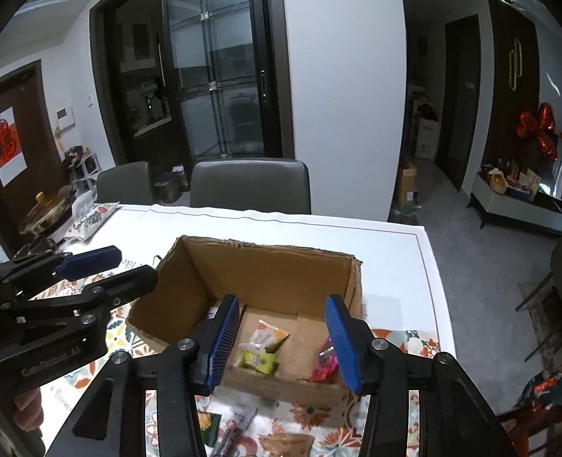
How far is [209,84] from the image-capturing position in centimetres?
120.7

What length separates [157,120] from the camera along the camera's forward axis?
8.366ft

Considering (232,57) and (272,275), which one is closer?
(272,275)

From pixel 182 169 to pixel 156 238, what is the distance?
1936 mm

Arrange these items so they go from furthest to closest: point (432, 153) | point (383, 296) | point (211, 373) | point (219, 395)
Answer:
1. point (432, 153)
2. point (383, 296)
3. point (219, 395)
4. point (211, 373)

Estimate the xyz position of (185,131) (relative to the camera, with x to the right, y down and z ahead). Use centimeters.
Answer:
(-67.5, -68.7, 144.4)

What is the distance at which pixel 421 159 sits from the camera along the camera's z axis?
2808mm

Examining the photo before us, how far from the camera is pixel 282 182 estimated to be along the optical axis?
613mm

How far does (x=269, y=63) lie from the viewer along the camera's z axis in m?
1.053

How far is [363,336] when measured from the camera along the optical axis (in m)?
0.082

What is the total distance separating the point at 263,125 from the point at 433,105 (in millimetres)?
2785

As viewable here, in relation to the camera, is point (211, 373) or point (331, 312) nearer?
point (211, 373)

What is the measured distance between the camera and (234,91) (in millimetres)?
1213

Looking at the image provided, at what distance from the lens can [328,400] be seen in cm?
18.3

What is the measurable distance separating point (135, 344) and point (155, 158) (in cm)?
223.6

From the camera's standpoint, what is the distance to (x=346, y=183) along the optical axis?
131.1 centimetres

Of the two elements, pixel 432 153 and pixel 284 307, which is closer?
pixel 284 307

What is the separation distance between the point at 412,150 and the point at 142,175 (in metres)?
3.383

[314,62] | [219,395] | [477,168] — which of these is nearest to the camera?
[219,395]

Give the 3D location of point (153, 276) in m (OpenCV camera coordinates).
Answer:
(-0.082, 0.030, 0.132)

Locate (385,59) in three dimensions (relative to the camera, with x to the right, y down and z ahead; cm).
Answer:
(50.6, -82.8, 82.9)

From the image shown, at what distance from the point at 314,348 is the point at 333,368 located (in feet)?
0.191

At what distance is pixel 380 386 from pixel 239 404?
0.282m
